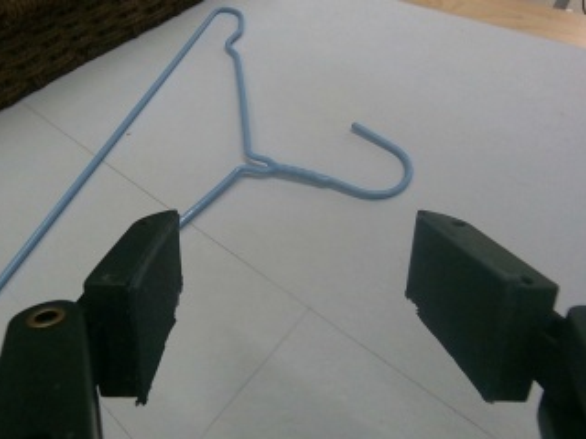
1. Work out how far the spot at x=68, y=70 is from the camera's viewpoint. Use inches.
roughly 12.5 in
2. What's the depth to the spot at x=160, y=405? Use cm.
roughly 16.5 cm
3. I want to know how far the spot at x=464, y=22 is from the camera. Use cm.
roughly 34.7 cm
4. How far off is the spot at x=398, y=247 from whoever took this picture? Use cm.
roughly 21.2 cm
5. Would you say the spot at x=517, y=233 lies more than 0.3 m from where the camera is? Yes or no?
no
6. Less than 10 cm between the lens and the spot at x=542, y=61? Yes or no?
no
